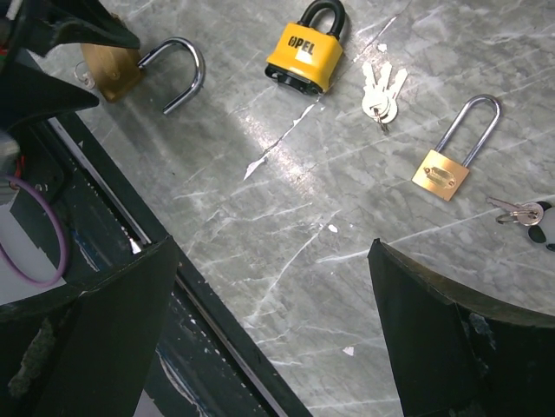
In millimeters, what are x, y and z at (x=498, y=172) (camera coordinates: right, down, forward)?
(148, -24, 234)

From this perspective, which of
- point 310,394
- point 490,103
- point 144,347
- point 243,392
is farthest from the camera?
point 243,392

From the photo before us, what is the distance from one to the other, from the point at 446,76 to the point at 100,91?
329mm

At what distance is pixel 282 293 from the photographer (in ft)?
1.01

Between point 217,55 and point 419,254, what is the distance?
0.782 ft

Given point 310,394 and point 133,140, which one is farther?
point 133,140

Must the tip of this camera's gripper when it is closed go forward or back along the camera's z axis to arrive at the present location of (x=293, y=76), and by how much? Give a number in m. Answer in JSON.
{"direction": "forward", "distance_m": 0.098}

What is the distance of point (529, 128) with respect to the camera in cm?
22.4

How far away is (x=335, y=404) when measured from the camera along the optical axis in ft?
0.99

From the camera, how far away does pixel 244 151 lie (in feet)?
0.99

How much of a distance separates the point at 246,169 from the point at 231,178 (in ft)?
0.06

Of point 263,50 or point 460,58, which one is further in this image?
point 263,50

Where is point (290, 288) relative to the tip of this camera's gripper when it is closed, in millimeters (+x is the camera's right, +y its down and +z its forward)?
(11, 54, 154)

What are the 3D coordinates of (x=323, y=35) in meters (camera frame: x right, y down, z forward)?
(0.028, -0.121, 0.239)

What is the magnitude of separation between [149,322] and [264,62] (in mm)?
232

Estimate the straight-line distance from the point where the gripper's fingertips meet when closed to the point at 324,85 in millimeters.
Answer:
153

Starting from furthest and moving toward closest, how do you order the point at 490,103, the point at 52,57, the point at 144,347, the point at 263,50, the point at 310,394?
the point at 52,57
the point at 310,394
the point at 263,50
the point at 490,103
the point at 144,347

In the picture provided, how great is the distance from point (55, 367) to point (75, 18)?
0.24 m

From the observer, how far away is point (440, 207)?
0.25 metres

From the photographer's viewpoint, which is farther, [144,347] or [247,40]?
[247,40]

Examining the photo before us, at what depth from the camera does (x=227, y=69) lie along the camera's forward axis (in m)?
0.30

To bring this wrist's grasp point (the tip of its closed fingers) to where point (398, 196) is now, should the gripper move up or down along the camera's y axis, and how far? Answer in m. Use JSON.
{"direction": "up", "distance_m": 0.026}

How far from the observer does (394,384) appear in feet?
0.92

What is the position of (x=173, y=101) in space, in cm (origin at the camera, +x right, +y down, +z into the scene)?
(-10.3, -9.9, 31.9)

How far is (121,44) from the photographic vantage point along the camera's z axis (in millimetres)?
281

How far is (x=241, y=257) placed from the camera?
0.32m

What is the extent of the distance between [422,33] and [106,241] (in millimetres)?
363
